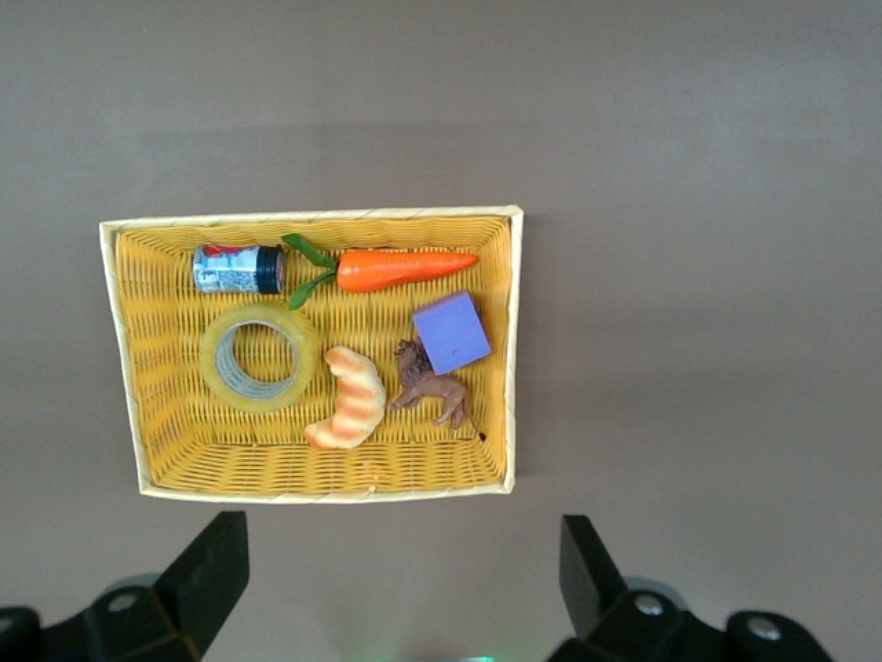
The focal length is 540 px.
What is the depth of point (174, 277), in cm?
55.7
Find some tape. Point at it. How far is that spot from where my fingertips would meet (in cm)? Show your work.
Where the fingertips would meet: pixel (409, 527), depth: about 16.4 cm
Tape: pixel (255, 396), depth: about 54.4 cm
Forward = object depth - fingertip depth = 54.4 - 16.4 = 38.0 cm
Right of the fingertips: about -18.2 cm
Down from the fingertips: about 0.5 cm
Straight-line distance = sqrt(forward^2 + right^2 + down^2) = sqrt(38.0^2 + (-18.2)^2 + 0.5^2) = 42.1 cm
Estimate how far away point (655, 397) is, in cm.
60.9
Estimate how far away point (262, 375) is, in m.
0.585
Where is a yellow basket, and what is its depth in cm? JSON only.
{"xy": [203, 448], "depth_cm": 59.7}
